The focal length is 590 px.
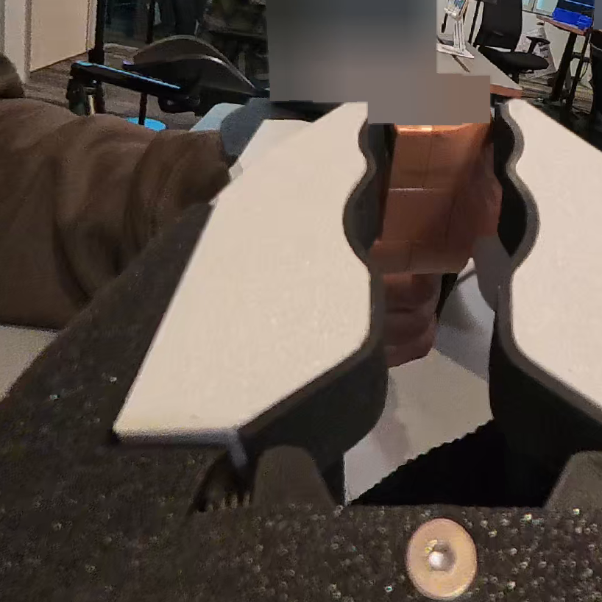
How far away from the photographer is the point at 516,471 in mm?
231

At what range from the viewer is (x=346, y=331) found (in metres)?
0.078

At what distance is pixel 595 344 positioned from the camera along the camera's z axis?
2.79 inches

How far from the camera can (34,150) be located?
35.7cm

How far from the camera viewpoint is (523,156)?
3.84 inches

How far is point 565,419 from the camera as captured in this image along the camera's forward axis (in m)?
0.068

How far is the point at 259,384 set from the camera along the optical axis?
7.5cm

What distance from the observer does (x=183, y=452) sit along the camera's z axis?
0.072 metres
